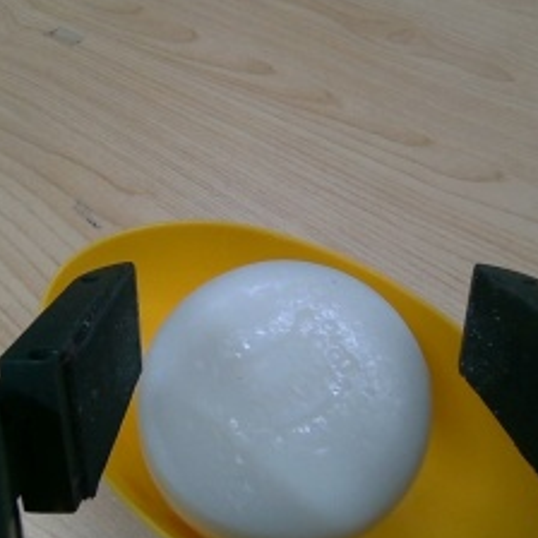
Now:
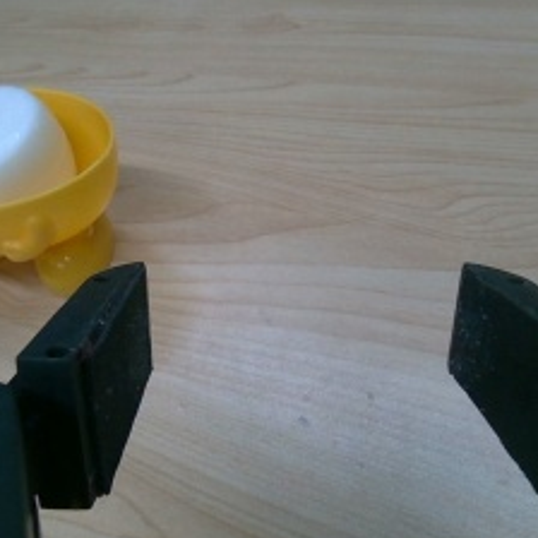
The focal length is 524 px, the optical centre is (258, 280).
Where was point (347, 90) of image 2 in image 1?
out of view
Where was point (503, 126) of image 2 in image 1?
out of view
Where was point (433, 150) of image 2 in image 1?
out of view
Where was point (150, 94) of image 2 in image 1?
[436, 189]
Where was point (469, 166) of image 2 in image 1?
out of view
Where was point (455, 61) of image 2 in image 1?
out of view
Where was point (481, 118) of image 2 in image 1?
out of view
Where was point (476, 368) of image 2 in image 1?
on the gripper
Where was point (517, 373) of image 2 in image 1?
on the gripper
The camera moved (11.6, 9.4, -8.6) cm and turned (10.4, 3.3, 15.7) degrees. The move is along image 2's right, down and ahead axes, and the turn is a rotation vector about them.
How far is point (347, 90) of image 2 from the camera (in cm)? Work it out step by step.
In image 1: out of view, so can't triangulate
Depth ~ 27.5 cm
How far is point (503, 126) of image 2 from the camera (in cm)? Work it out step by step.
In image 1: out of view, so can't triangulate
Depth ~ 23.6 cm
